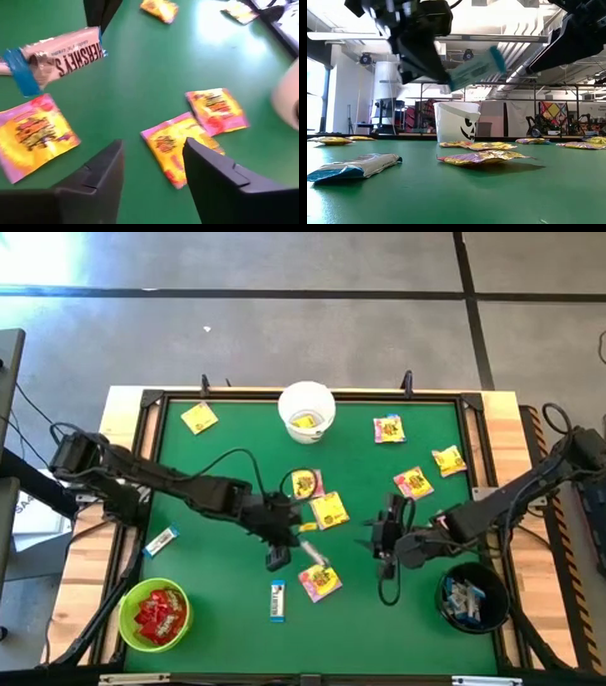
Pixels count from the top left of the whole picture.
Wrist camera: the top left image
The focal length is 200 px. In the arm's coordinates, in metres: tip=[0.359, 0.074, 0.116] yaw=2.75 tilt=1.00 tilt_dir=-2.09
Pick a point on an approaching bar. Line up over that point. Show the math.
Approaching bar: pixel (61, 59)
Where the gripper would land: (123, 199)
Gap right in the picture ≈ -0.067 m
Gap up in the picture ≈ 0.072 m
Picture right, in the arm's axes = (cos(yaw), sin(yaw)) = (cos(2.75), sin(2.75)) = (-0.924, 0.382)
Picture up, in the arm's axes = (-sin(yaw), cos(yaw)) = (-0.382, -0.924)
Move = gap right × picture right + gap up × picture up = -0.067 × (-0.924, 0.382) + 0.072 × (-0.382, -0.924) = (0.034, -0.092) m
Goal = tip + move = (0.359, 0.074) + (0.034, -0.092) = (0.393, -0.018) m
Length of the move = √(0.034² + (-0.092)²) = 0.098 m
Already lined up (within 0.02 m)? 0.098 ≥ 0.02, so no
